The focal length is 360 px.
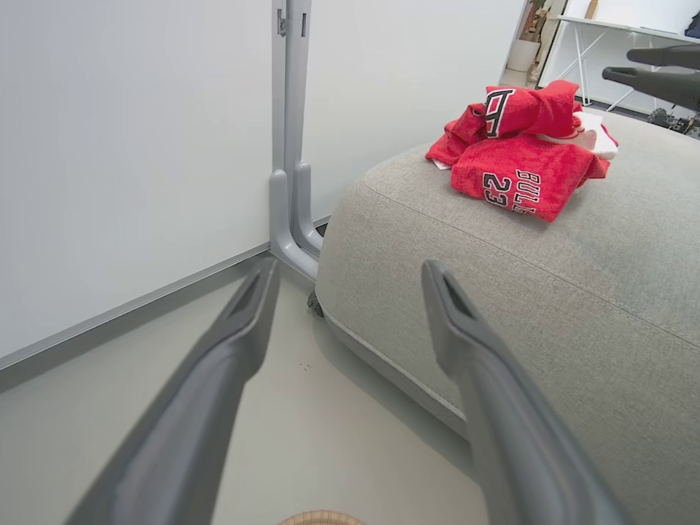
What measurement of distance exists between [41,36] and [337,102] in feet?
1.64

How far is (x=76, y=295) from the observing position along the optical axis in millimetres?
503

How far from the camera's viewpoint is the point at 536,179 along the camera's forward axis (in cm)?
37.9

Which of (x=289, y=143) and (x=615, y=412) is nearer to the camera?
(x=615, y=412)

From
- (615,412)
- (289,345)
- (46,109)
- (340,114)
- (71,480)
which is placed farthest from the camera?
(340,114)

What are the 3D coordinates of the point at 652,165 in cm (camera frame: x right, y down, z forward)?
(49.4, -15.9, 56.9)

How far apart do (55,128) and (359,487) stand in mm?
584

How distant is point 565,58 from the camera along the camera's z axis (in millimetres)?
3689

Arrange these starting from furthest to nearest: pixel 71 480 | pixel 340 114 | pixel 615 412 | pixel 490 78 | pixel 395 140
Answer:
1. pixel 490 78
2. pixel 395 140
3. pixel 340 114
4. pixel 71 480
5. pixel 615 412

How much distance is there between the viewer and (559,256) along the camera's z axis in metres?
0.36

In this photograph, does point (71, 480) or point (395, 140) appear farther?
point (395, 140)

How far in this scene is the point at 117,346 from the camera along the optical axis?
0.58 meters

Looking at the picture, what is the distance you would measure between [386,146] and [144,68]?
2.061ft

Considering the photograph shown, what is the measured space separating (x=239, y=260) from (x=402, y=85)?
57.9cm

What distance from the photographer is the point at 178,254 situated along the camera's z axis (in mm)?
606

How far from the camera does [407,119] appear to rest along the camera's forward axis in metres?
0.96

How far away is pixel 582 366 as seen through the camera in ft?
1.11

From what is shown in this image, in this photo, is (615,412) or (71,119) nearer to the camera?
(615,412)

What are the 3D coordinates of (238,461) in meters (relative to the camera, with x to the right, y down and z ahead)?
(-0.149, 0.267, 0.477)

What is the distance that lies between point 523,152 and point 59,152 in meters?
0.55

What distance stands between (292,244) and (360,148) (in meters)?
0.30

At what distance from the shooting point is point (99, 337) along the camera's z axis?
59.2 cm

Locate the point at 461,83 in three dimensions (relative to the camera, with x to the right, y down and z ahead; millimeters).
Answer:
(346, -553, 1079)
